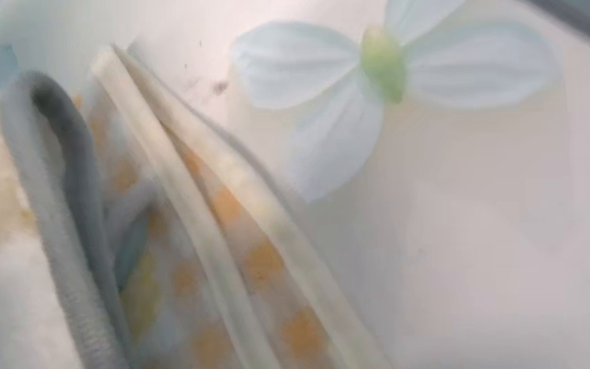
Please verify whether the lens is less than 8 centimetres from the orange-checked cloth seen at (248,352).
no
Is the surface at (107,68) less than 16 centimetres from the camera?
no
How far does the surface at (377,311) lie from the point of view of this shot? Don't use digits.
fourteen centimetres
